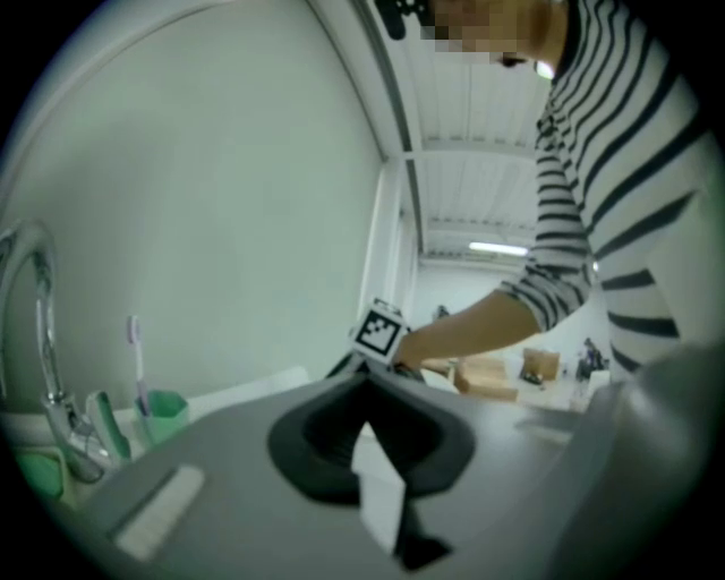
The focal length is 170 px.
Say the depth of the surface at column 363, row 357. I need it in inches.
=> About 9.0 in
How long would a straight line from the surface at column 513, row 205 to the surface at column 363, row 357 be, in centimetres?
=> About 310.4 cm
